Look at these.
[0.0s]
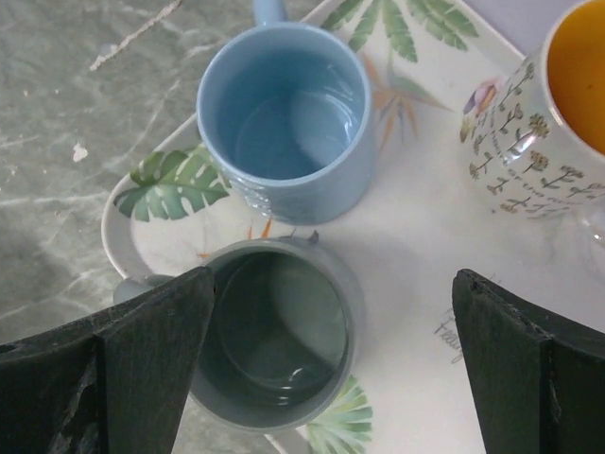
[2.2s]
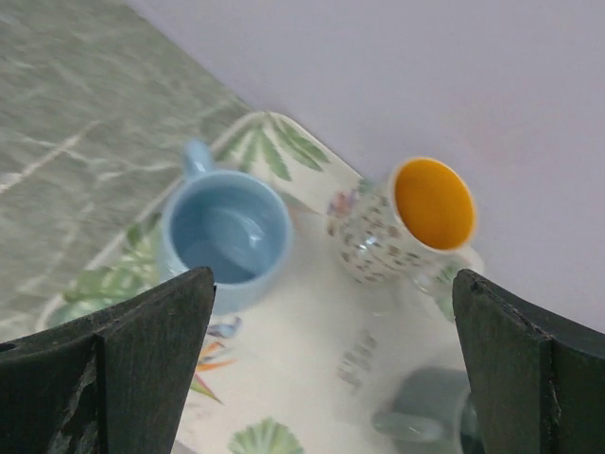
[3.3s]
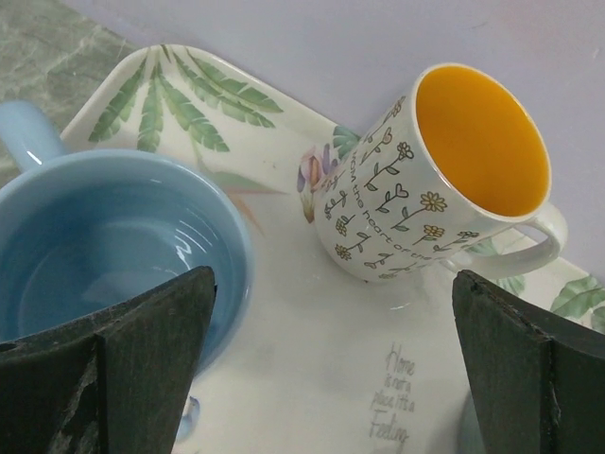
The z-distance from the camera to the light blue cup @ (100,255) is 221 millimetres.
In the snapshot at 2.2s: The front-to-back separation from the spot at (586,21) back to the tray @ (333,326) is 165 millimetres.
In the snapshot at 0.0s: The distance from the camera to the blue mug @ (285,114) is 296 millimetres.
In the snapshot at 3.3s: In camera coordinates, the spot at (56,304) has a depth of 208 millimetres.
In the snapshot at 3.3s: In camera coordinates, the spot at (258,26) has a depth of 252 millimetres.
